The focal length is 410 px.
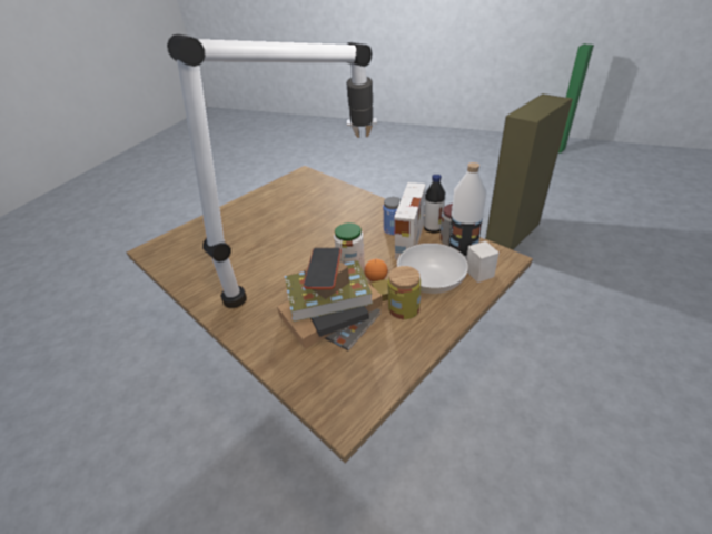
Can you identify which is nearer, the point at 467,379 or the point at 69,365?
the point at 467,379

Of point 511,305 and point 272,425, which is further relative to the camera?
point 511,305

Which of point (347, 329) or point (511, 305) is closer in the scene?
point (347, 329)

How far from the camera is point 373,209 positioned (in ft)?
5.018

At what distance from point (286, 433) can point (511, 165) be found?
1681mm

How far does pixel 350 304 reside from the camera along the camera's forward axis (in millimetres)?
1024

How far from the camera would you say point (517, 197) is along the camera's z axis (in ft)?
7.187

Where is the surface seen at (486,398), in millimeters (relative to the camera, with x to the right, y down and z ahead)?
(544, 549, 1708)

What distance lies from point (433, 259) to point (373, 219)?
0.322 metres

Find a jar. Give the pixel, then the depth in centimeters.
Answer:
[404, 293], 102.6 centimeters

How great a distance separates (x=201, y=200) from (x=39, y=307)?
78.80 inches

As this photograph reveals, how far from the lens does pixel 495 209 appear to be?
2328 mm

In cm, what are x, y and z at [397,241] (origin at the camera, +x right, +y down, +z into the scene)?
(12.7, -7.6, 124.6)

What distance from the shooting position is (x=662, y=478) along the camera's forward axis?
1.428 meters

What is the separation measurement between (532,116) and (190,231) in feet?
5.391

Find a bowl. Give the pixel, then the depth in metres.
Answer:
(435, 266), 1.244 metres

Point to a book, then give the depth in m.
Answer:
[333, 304], 1.008 m

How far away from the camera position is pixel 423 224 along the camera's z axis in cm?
142.0

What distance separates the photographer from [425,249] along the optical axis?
1251mm

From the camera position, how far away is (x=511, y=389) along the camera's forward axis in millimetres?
1733
